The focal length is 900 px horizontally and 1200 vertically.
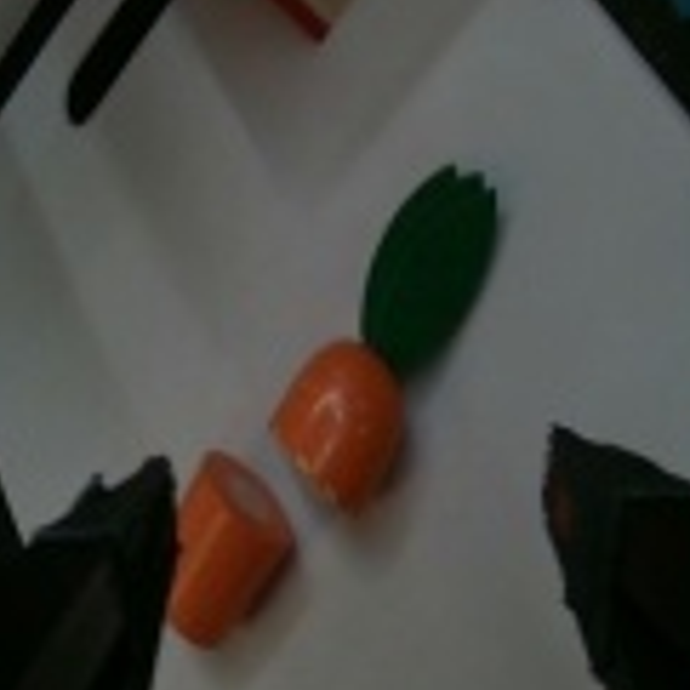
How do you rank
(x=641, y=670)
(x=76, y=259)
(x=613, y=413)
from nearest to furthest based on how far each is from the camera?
1. (x=641, y=670)
2. (x=613, y=413)
3. (x=76, y=259)

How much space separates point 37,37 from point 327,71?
0.528 ft

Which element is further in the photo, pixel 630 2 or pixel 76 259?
pixel 76 259

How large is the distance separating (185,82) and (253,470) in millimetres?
129

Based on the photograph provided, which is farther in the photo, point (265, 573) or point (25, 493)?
point (25, 493)

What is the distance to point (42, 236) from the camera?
0.400m

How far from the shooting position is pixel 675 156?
0.275 metres

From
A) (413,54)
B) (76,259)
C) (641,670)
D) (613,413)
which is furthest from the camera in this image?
(76,259)

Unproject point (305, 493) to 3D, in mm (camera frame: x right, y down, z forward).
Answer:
(-14, 39, 317)

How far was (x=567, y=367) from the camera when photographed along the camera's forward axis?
28.1 cm

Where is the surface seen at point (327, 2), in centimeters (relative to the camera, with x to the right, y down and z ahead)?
(-0.6, -9.4, 33.2)

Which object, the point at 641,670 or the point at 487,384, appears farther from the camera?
the point at 487,384

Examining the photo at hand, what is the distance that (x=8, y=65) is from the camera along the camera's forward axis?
42.5 centimetres

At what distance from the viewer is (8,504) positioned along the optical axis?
0.386 m

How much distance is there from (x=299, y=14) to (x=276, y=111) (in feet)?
0.104

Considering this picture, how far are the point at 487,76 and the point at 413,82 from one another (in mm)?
28

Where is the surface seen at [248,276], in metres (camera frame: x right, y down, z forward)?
(-0.037, -0.019, 0.343)

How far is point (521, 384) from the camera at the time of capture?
11.28 inches

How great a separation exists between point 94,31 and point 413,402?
20.5 centimetres

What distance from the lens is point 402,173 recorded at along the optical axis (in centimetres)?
31.9

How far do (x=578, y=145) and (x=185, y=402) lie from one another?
0.162 metres

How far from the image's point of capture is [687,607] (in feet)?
0.336

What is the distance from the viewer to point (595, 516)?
0.413 feet
